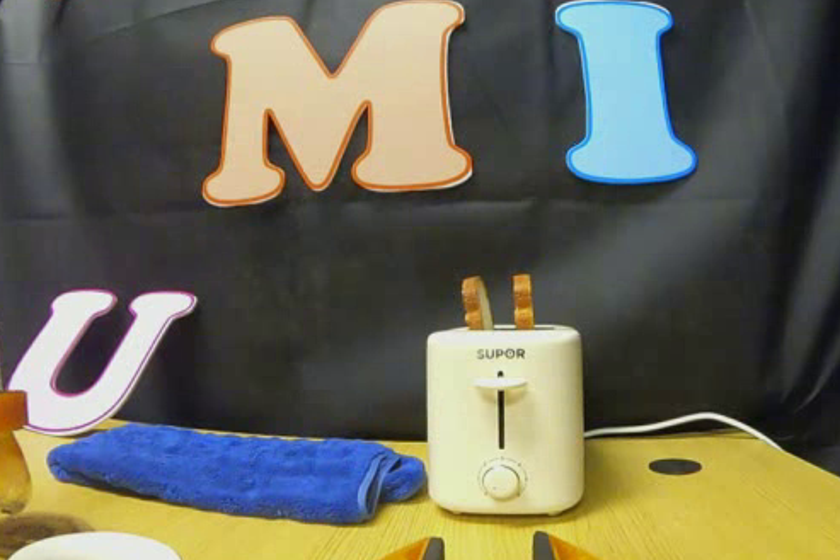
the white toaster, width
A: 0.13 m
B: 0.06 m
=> A
